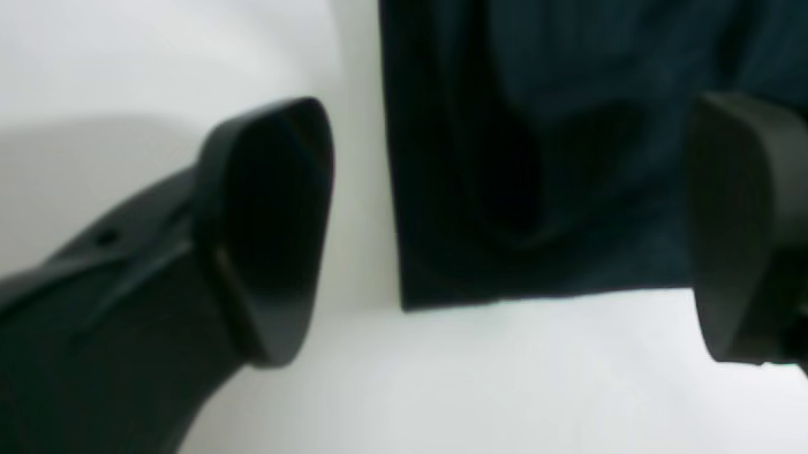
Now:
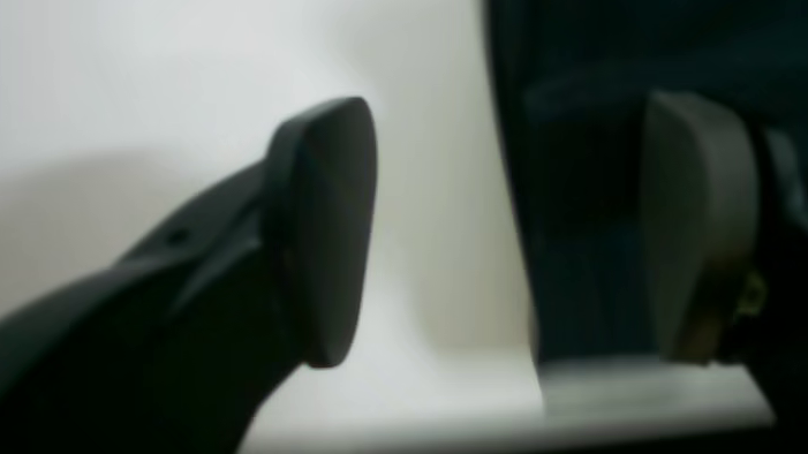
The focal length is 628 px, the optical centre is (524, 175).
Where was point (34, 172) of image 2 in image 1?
out of view
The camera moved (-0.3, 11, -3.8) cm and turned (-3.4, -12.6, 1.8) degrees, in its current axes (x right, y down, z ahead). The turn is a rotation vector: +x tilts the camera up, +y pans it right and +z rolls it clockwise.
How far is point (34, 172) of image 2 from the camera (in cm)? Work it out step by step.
Same point in image 1: out of view, so can't triangulate
Depth: about 22.9 cm
